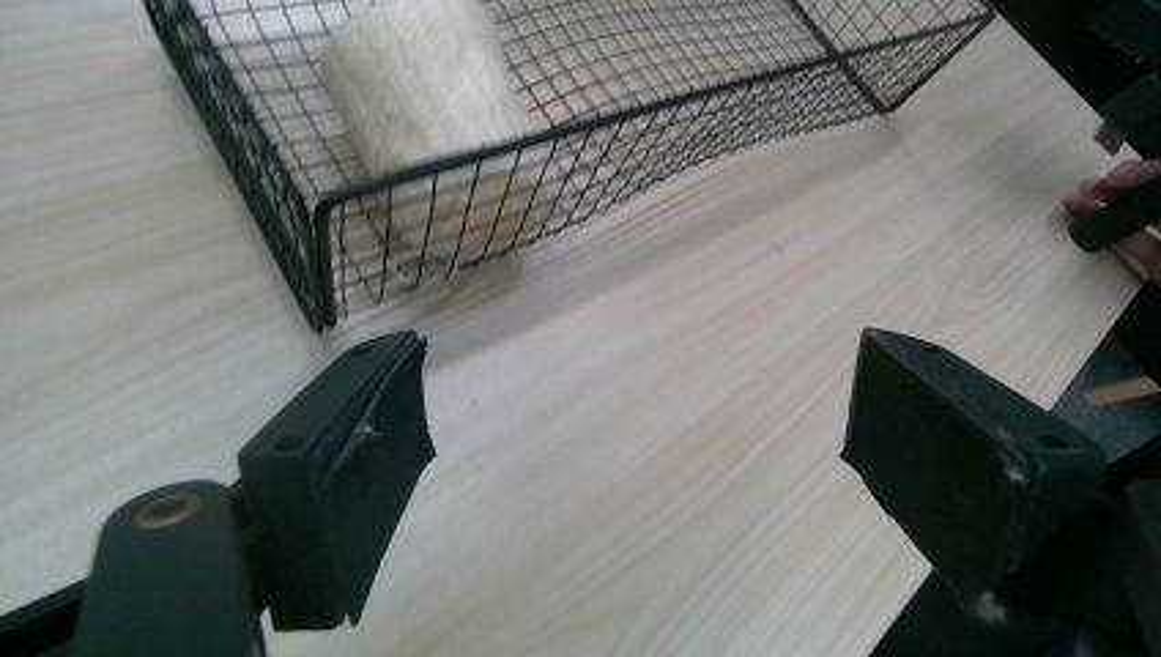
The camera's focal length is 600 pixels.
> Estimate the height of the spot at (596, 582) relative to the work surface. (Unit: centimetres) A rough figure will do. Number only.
0
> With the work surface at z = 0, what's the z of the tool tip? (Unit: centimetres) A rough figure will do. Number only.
11
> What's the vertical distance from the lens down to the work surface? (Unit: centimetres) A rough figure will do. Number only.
21
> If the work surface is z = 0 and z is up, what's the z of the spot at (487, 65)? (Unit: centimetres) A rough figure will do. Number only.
6
